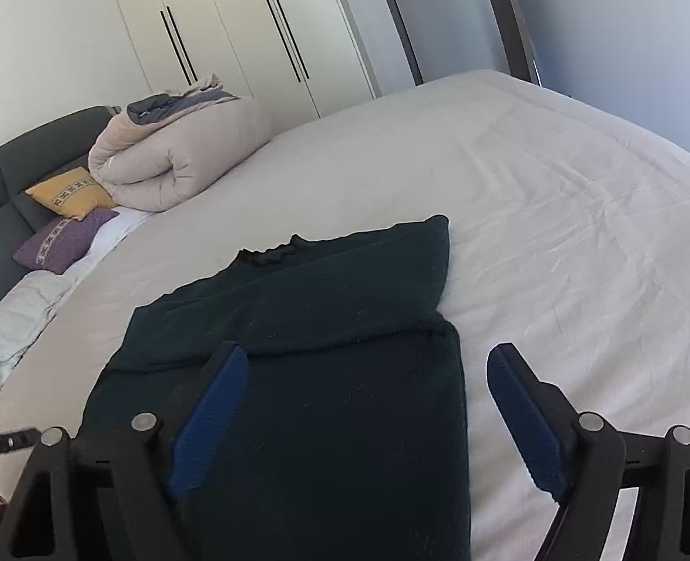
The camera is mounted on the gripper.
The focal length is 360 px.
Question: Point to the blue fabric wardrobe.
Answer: not found

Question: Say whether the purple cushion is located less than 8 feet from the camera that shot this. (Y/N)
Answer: Y

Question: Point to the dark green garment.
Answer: (319, 401)

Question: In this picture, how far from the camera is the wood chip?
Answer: no wood chip in view

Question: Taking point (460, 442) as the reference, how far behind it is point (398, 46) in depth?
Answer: 7.7 feet

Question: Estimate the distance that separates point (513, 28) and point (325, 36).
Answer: 4.2 feet

